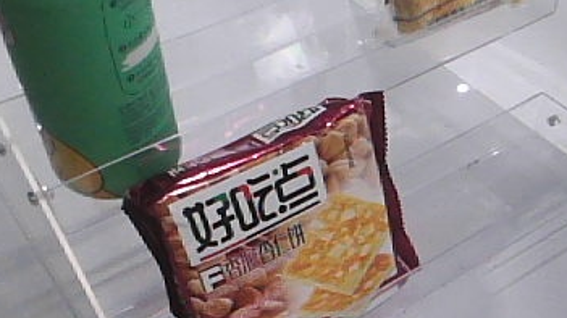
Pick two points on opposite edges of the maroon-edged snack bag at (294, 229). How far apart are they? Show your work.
Real size ≈ 13.6 cm
Opposite edges: (167, 288), (393, 184)
Apparent size = √((393 - 167)² + (288 - 184)²) = 249 px
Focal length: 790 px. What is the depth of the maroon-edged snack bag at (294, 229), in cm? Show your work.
Distance from the camera = focal length × real size / apparent size = 790 × 13.6 / 249 = 43.1 cm
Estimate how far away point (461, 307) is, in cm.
47.9
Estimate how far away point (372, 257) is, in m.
0.446
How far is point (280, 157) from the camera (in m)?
0.386
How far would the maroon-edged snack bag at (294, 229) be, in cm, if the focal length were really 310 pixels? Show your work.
Distance from the camera = focal length × real size / apparent size = 310 × 13.6 / 249 = 16.9 cm
